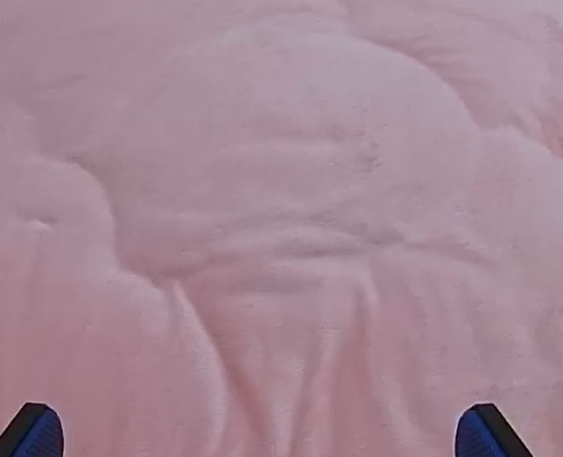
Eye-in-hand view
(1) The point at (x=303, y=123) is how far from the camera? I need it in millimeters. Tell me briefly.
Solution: The estimated depth of the point at (x=303, y=123) from the camera is 527 mm.
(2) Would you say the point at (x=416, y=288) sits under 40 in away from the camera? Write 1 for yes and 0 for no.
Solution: 1
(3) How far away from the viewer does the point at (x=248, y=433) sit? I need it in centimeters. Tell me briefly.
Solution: The estimated depth of the point at (x=248, y=433) from the camera is 39.8 cm.
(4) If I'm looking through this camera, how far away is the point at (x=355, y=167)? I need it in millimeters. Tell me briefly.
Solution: The point at (x=355, y=167) has a depth from the camera of 501 mm.
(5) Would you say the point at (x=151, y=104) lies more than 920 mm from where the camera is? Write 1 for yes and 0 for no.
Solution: 0
